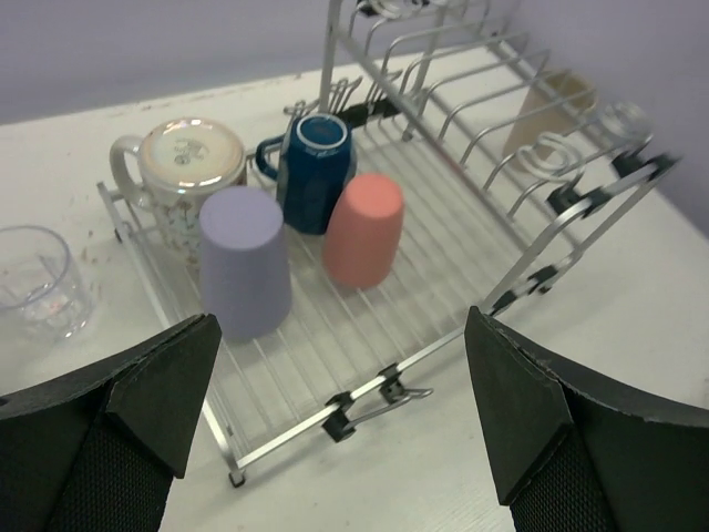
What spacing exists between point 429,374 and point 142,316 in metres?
0.306

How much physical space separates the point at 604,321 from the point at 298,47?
2.000 ft

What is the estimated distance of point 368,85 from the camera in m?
0.697

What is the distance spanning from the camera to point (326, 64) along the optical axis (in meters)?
0.454

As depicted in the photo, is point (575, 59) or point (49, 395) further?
point (575, 59)

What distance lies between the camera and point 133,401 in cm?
9.2

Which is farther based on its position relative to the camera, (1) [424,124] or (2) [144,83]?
(2) [144,83]

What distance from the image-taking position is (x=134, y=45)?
573mm

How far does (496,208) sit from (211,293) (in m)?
0.236

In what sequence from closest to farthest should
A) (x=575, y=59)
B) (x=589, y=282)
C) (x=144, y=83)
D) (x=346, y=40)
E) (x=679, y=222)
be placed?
1. (x=346, y=40)
2. (x=589, y=282)
3. (x=144, y=83)
4. (x=679, y=222)
5. (x=575, y=59)

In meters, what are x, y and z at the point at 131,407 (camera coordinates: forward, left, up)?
(0.091, 0.049, -0.029)

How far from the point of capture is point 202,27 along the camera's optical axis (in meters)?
0.596

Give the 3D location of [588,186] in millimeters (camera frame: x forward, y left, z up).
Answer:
(662, -351, 128)

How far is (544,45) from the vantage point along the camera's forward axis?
0.853 metres

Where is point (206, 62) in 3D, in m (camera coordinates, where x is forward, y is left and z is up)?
(0.640, 0.232, 0.309)

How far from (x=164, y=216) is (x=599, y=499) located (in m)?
0.371

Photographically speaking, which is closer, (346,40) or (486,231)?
(346,40)

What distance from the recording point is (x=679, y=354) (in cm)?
53.5

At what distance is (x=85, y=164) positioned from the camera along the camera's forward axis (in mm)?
528

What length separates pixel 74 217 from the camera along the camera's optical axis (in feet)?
1.597

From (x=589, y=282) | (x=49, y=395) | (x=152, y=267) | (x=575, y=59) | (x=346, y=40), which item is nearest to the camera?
(x=49, y=395)

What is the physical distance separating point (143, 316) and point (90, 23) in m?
0.379

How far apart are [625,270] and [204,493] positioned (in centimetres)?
58.1
